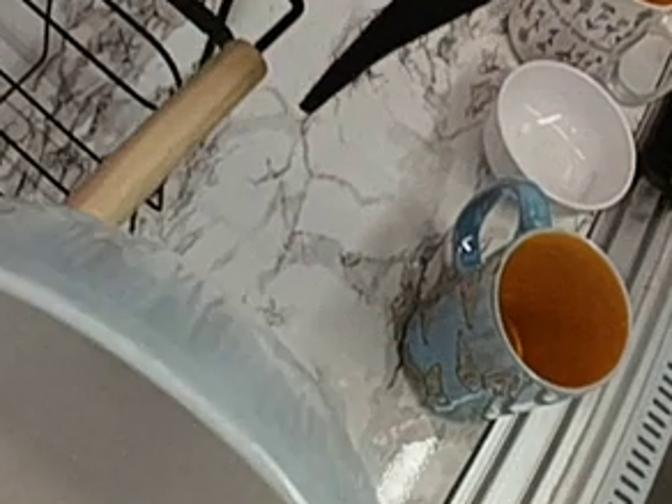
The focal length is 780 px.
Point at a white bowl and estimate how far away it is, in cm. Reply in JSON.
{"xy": [558, 132], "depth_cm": 55.0}
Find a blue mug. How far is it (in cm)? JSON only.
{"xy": [532, 300], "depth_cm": 44.6}
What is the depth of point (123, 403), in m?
0.13
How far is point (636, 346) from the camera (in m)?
0.53
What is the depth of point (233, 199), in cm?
45.9
